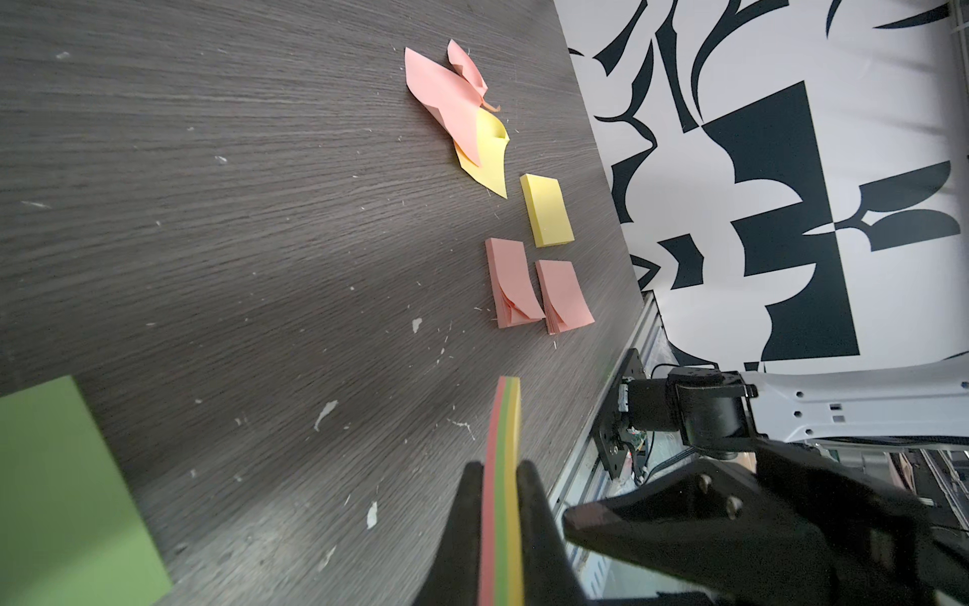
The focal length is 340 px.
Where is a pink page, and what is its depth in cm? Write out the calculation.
Position in the image: (516, 304)
Endpoints: (507, 240), (522, 323)
Span in the image = √((522 - 507)² + (323 - 240)²) = 84 px
Real span ≈ 7.5 cm
Distance = focal length · real span / span in the image = 340 · 7.5 / 84 = 30.4 cm
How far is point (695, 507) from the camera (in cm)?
15.1
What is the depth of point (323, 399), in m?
0.17
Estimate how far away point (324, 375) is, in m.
0.18
